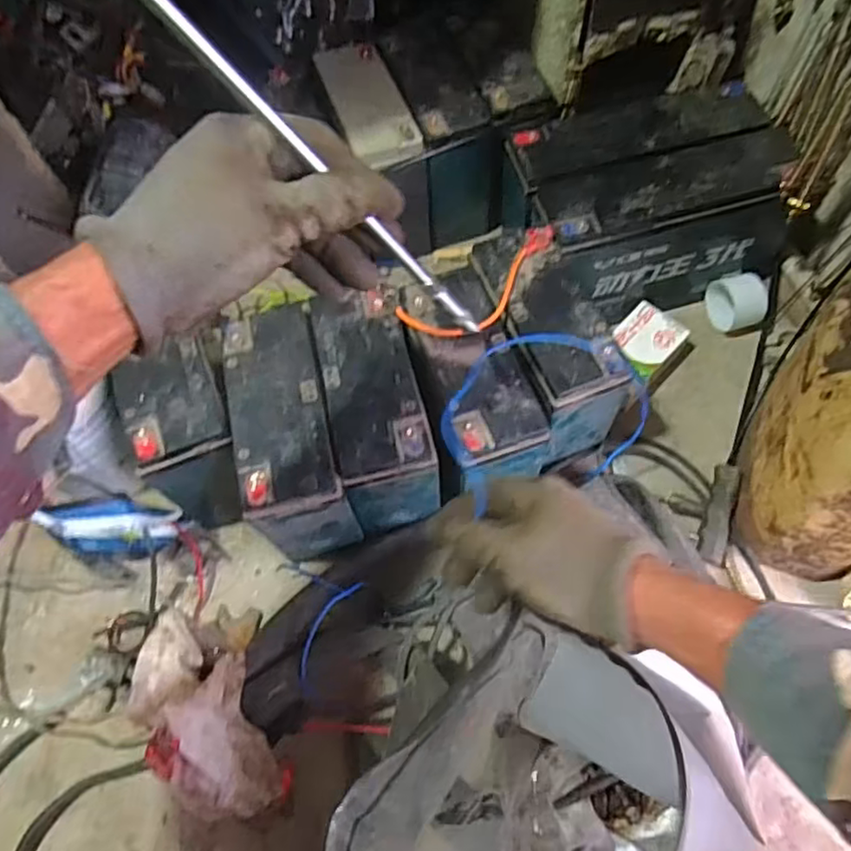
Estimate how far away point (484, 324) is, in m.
0.549
